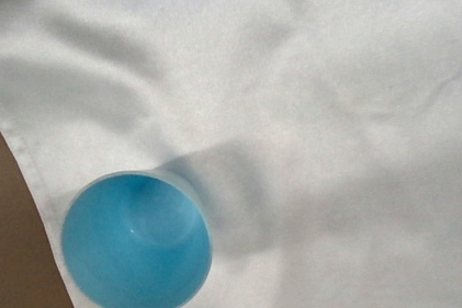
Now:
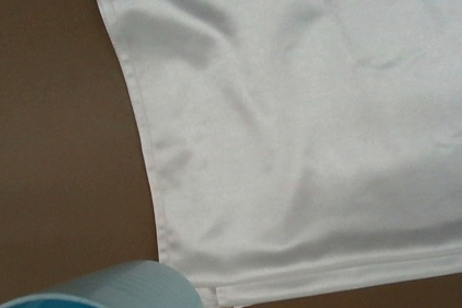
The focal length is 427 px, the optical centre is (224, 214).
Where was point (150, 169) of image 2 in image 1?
[68, 278]
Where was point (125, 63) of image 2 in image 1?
[10, 133]
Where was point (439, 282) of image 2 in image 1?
out of view
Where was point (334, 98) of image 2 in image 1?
[323, 155]
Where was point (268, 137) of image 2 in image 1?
[233, 221]
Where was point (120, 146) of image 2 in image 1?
[20, 251]
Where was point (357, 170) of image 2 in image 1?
[368, 255]
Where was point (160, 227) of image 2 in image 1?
out of view
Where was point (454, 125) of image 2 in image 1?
out of view
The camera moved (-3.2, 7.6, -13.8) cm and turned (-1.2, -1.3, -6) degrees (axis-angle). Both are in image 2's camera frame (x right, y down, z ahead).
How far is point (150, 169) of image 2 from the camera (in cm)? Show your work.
Same point in image 1: (68, 278)
Lens distortion: small
Without the rotation = (68, 278) rotated by (1.2, 1.3, 6) degrees = (74, 252)
Shift in y = 252 - 169 = 83 px
Pixels from centre = 252 - 214 = 38 px
Depth = (focal length × move down - pixels from centre × move ahead) / shift = (427 × 7.6 - 38 × (-13.8)) / 83 = (3245.2 - (-524.4)) / 83 = 3769.6 / 83 = 45.4 cm
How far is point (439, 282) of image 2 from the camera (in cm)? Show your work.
Same point in image 1: out of view, so can't triangulate
Depth by eye ≈ 44.5 cm
